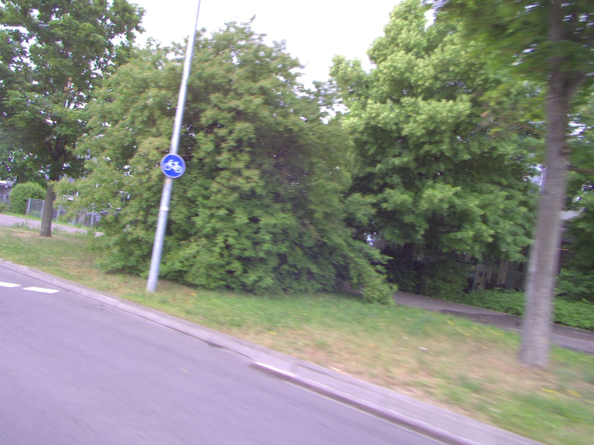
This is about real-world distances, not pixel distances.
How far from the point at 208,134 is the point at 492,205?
30.9ft

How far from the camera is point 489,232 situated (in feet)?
36.0

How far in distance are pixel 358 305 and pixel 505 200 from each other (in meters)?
7.88

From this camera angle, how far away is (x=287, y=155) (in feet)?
29.0

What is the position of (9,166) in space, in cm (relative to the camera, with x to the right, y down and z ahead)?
(-2638, -498, 3250)

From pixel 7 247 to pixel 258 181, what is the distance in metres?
7.07

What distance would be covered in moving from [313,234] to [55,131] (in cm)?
761

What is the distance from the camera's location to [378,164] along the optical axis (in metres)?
12.6

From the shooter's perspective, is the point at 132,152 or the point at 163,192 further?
the point at 132,152

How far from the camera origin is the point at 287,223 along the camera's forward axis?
23.7 feet

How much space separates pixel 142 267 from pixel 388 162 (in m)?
8.13

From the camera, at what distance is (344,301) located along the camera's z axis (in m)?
7.83

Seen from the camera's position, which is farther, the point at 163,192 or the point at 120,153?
the point at 120,153

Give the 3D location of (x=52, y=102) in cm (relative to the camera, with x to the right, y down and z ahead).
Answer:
(-668, -317, 978)

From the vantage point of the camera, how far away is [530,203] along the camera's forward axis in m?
13.8

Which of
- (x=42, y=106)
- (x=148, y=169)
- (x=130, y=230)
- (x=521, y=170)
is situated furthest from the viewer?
(x=521, y=170)

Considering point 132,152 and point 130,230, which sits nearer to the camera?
point 130,230

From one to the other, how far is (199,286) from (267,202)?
222cm

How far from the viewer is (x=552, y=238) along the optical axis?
5.23 metres

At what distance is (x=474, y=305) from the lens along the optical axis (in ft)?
42.6

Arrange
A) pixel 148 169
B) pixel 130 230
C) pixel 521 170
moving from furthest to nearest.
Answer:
pixel 521 170 → pixel 148 169 → pixel 130 230

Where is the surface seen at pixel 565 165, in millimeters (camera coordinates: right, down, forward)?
(3723, -755, 5303)

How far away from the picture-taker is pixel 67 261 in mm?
8363
